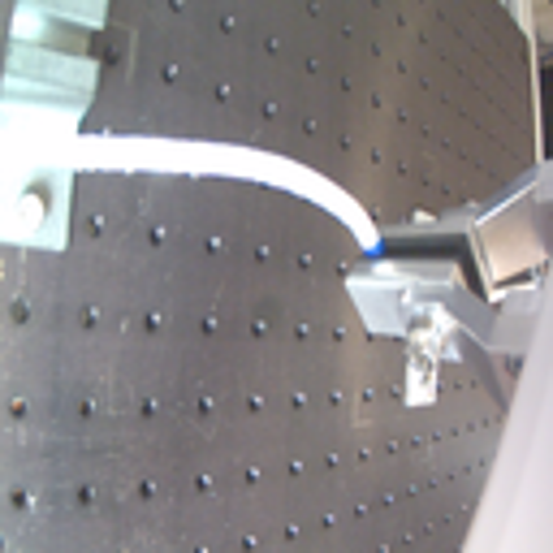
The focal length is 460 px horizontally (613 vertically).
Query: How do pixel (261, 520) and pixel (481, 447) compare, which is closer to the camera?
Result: pixel (261, 520)
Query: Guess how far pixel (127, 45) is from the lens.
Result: around 16.3 cm
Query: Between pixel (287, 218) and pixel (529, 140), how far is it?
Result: around 31.5 cm
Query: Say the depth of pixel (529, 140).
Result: around 39.4 cm
